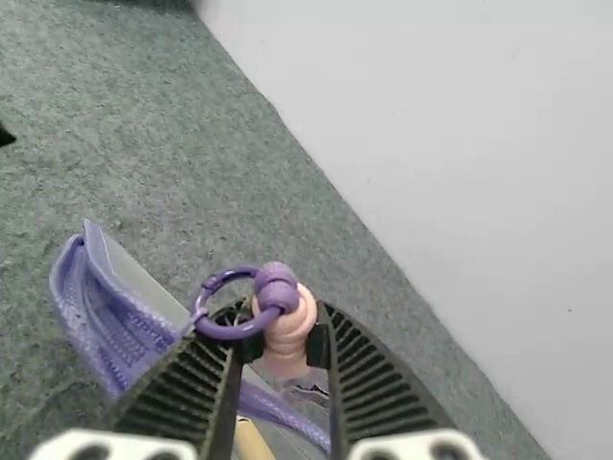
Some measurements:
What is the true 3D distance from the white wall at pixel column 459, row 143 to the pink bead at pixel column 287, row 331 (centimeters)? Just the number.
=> 38.3
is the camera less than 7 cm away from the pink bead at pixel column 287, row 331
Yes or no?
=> no
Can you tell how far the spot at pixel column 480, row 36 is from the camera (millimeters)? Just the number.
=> 396
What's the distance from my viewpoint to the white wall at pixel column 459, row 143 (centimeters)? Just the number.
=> 43.9
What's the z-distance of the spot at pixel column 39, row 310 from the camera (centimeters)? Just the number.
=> 28.0
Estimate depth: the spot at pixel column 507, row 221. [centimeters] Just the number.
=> 43.7
